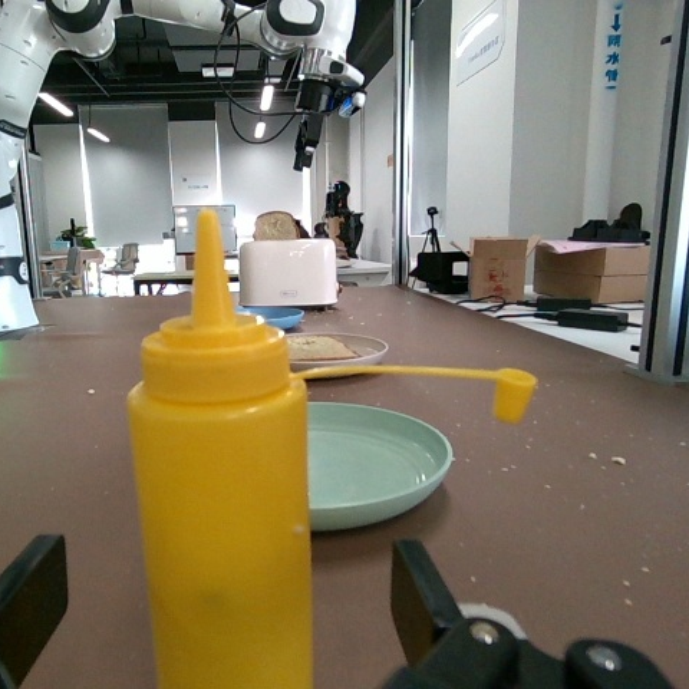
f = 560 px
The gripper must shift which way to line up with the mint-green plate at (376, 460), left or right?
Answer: Right, I think.
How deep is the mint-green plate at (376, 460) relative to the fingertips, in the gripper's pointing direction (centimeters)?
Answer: It's 23.9 cm.
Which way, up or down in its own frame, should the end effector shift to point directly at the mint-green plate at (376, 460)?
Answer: You'd move down.
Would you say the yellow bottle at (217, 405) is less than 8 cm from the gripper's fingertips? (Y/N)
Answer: Y
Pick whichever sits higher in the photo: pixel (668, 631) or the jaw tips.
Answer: The jaw tips are higher in the photo.
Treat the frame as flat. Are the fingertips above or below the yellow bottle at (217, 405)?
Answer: The fingertips appear below the yellow bottle at (217, 405) in the frame.
